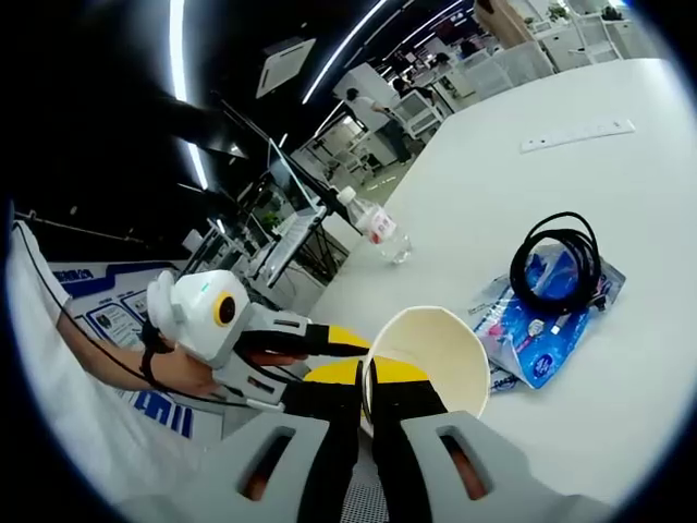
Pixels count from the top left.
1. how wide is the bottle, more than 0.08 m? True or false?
False
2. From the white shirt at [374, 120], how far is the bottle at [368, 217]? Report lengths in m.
About 3.73 m
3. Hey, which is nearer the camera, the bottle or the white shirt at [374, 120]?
The bottle
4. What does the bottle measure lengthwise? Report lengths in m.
About 0.17 m
